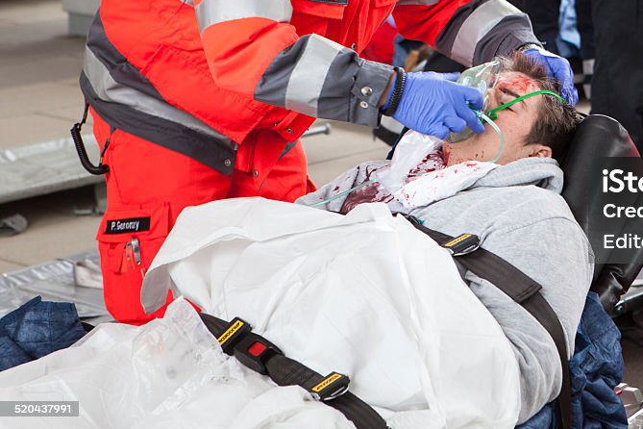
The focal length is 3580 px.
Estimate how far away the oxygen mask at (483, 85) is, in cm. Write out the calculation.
Endpoints: (501, 59), (451, 142)
True span ≈ 18.3 cm
Apparent span = √((501 − 451)² + (142 − 59)²) = 97 px
Depth = focal length × true span ÷ apparent span = 3580 × 18.3 ÷ 97 = 675.4 cm
